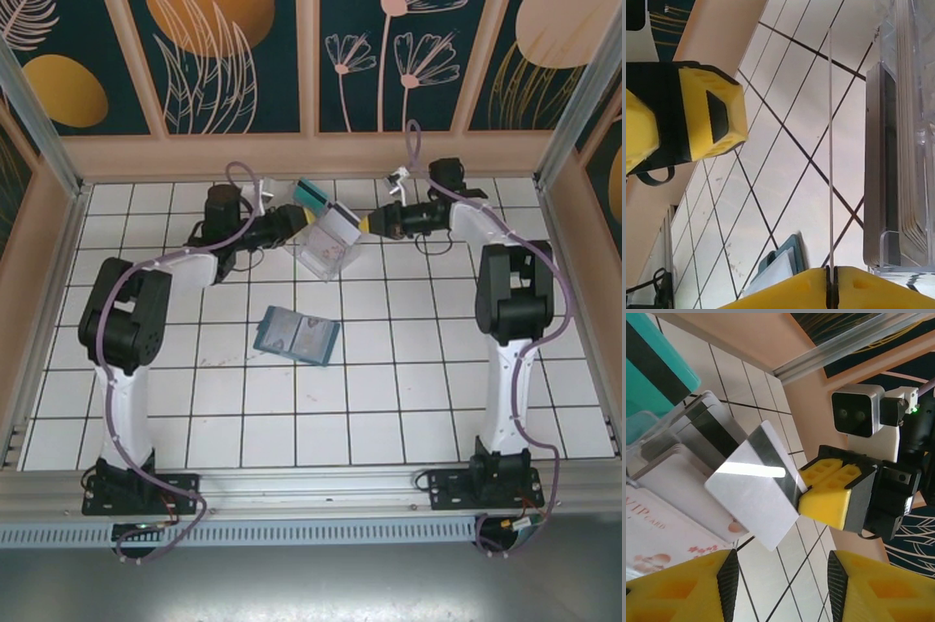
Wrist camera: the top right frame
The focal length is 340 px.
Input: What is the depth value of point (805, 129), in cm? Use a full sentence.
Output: Point (805, 129) has a depth from the camera of 38.8 centimetres.
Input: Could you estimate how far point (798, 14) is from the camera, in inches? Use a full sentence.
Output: Point (798, 14) is at a depth of 19.8 inches.
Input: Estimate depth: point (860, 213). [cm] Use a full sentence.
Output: The distance from the camera to point (860, 213) is 26.8 centimetres.
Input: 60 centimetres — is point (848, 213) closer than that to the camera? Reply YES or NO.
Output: YES
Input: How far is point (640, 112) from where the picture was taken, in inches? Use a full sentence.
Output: Seen from the camera, point (640, 112) lies at a depth of 6.1 inches.
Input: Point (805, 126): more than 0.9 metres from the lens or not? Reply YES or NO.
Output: NO
